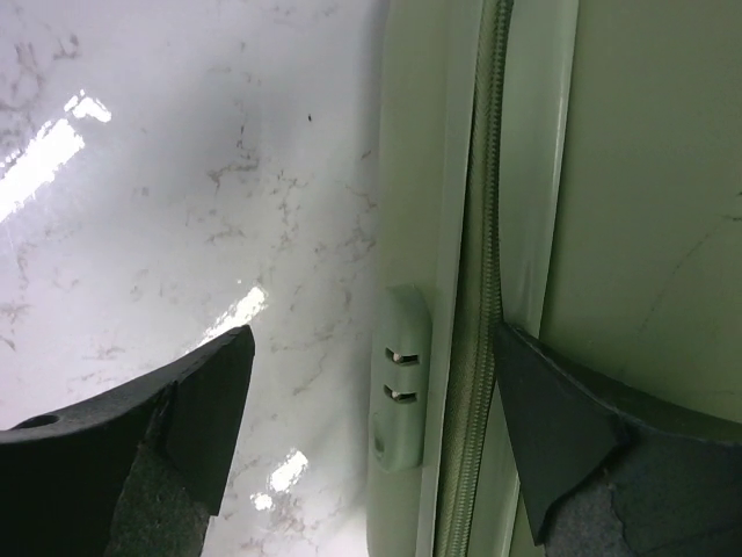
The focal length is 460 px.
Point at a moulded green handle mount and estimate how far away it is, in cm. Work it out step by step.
Pixel: (400, 360)
Endpoints: (394, 470), (404, 286)
Apparent span = sqrt((404 - 394)^2 + (470 - 286)^2) = 184 px
Actual span: about 7.3 cm
Distance = focal length * actual span / apparent span = 460 * 7.3 / 184 = 18.2 cm
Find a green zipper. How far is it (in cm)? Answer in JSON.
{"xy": [470, 389], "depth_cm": 15.4}
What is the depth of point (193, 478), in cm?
10.1
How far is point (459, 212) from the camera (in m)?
0.14
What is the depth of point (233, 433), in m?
0.13
